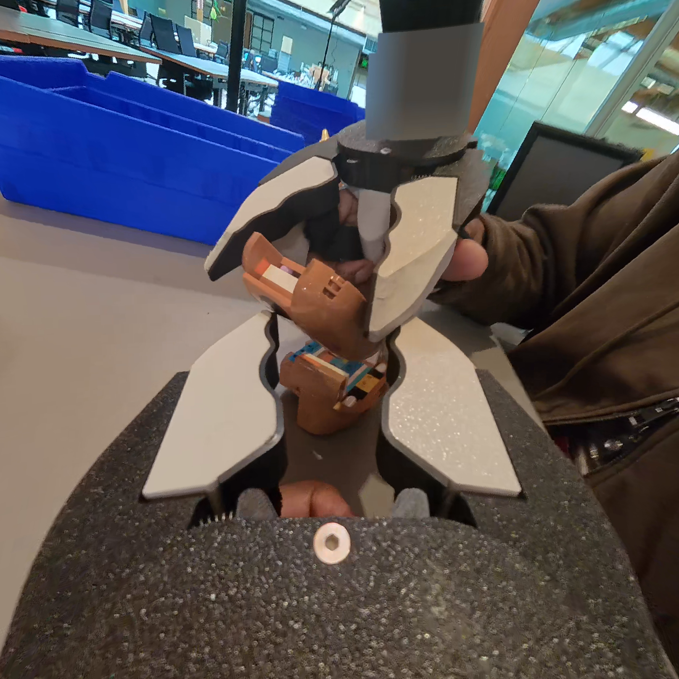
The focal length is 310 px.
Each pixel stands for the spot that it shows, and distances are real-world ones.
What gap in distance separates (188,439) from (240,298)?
0.225 m

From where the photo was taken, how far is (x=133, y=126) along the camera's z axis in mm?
243

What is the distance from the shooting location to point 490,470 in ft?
0.216

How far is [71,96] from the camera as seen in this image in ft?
1.136

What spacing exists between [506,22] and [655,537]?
6.022 feet

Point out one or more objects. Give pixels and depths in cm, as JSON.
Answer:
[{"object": "blue bin", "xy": [127, 158], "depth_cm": 26.0}, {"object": "grey table", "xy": [68, 324], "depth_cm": 20.0}, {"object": "brown brick block", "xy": [327, 388], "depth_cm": 17.3}]

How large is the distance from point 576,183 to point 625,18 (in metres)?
4.407

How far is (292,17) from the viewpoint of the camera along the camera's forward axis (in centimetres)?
472.0

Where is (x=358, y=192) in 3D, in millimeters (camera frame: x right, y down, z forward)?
(11, -86, 178)

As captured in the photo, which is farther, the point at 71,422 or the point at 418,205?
the point at 71,422

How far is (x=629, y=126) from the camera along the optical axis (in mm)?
3022

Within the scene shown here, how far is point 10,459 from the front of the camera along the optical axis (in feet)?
0.450

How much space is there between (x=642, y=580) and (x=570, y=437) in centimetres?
9.8

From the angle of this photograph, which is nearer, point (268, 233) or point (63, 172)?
point (268, 233)

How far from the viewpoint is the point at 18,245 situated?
239mm

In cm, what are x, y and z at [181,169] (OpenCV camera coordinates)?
(-14.3, -15.4, 27.1)

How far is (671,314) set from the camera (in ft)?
0.754

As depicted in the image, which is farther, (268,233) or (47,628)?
(268,233)
